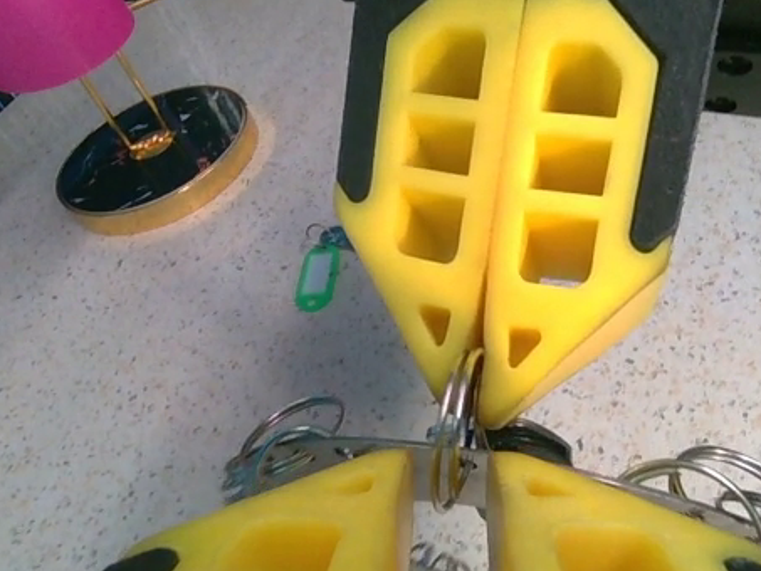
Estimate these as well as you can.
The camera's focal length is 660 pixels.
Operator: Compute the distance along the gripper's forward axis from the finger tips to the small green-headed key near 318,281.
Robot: 10.6 in
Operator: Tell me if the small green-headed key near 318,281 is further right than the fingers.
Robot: No
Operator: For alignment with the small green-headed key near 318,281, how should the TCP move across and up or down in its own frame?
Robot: Left 3.1 in, down 4.8 in
